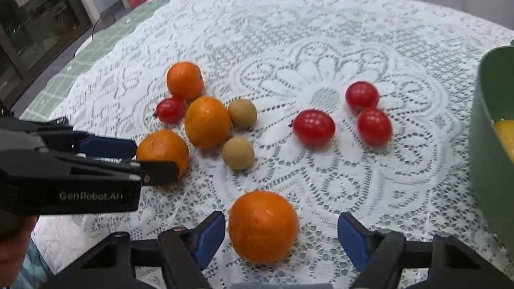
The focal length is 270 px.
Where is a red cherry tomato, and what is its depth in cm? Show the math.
Position in the image: (313, 126)
Edges: (300, 112), (328, 142)
Apparent size = sqrt((328 - 300)^2 + (142 - 112)^2) = 41 px
Real size: about 3.3 cm
Depth = focal length * real size / apparent size = 270 * 3.3 / 41 = 21.7 cm
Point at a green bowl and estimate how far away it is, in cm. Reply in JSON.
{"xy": [503, 195], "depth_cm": 12.1}
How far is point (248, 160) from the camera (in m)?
0.213
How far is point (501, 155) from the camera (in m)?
0.116
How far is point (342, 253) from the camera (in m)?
0.173
